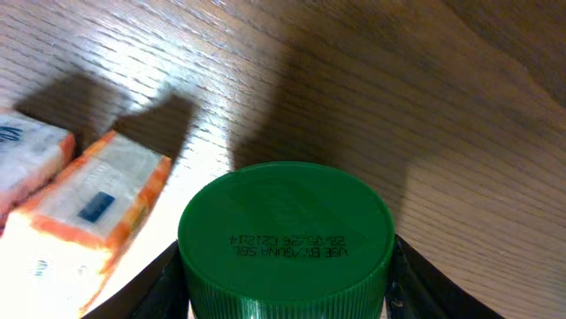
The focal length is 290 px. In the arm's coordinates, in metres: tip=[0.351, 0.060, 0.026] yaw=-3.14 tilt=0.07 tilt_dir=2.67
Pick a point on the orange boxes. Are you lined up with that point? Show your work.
Orange boxes: pixel (101, 199)
Going straight down, the gripper lands at: (275, 198)
Offset right in the picture ≈ -0.052 m
Offset up in the picture ≈ 0.025 m
Picture right, in the arm's axes = (cos(yaw), sin(yaw)) = (cos(-3.14), sin(-3.14)) = (-1.000, -0.002)
Picture up, in the arm's axes = (-sin(yaw), cos(yaw)) = (0.002, -1.000)
Move = offset right × picture right + offset up × picture up = -0.052 × (-1.000, -0.002) + 0.025 × (0.002, -1.000) = (0.052, -0.025) m
Goal = tip + move = (0.351, 0.060) + (0.052, -0.025) = (0.403, 0.035) m
Distance to move = √(0.052² + (-0.025)²) = 0.058 m
Lined up (within 0.02 m)? 0.058 ≥ 0.02, so no
